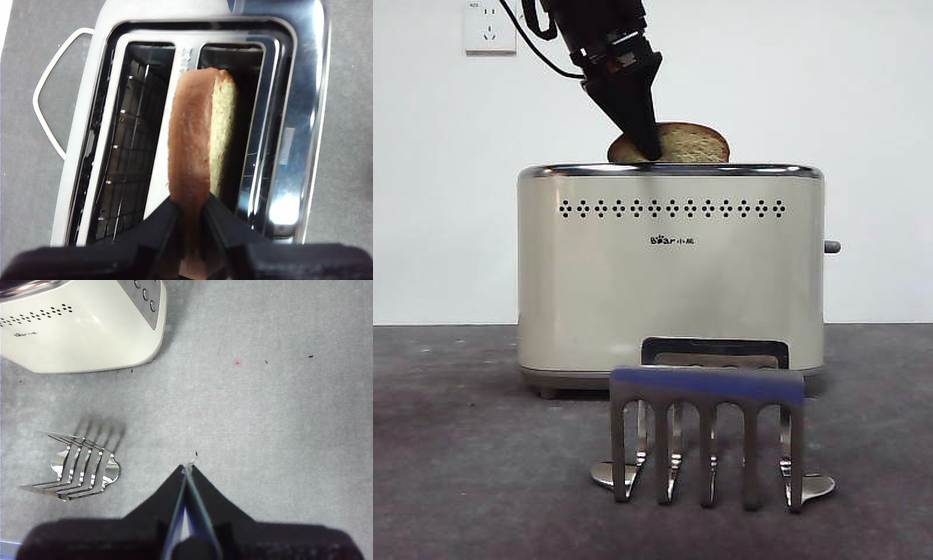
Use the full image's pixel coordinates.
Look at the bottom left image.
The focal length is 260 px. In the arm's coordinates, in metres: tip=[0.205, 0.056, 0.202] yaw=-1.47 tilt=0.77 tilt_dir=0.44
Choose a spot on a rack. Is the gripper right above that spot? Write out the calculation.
Rack: at (76, 467)
Where the gripper would land: (239, 494)
Offset right in the image ≈ -0.227 m
Offset up in the image ≈ 0.039 m
Image right, in the arm's axes = (cos(yaw), sin(yaw)) = (cos(-1.47), sin(-1.47)) = (0.101, -0.995)
Image up, in the arm's axes = (-sin(yaw), cos(yaw)) = (0.995, 0.101)
Move = offset right · image right + offset up · image up = -0.227 · (0.101, -0.995) + 0.039 · (0.995, 0.101) = (0.016, 0.230) m
Goal = tip + move = (0.205, 0.056) + (0.016, 0.230) = (0.221, 0.286) m
Length of the move = √(0.016² + 0.230²) = 0.231 m
Lined up (within 0.02 m)? 0.231 ≥ 0.02, so no
